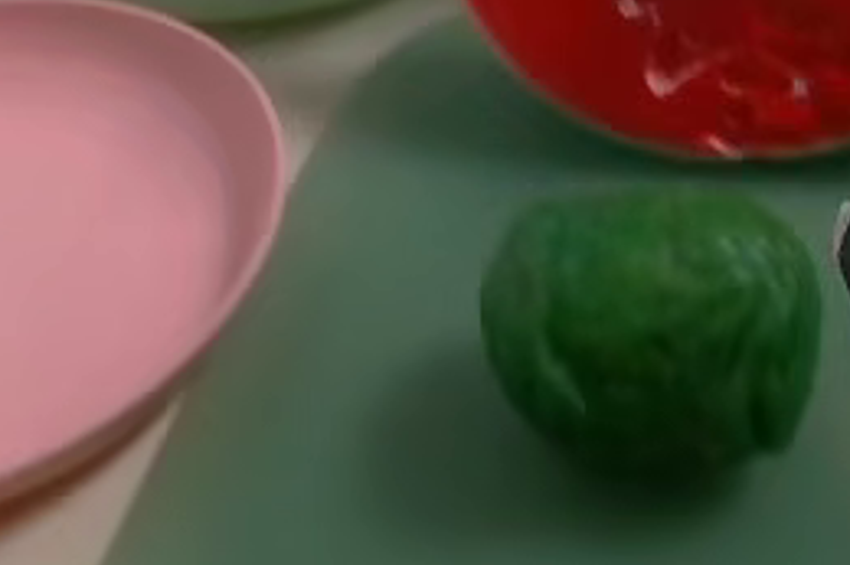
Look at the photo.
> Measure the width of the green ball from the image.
Looks like 5.8 cm.
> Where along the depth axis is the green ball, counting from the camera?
That's 21.7 cm.
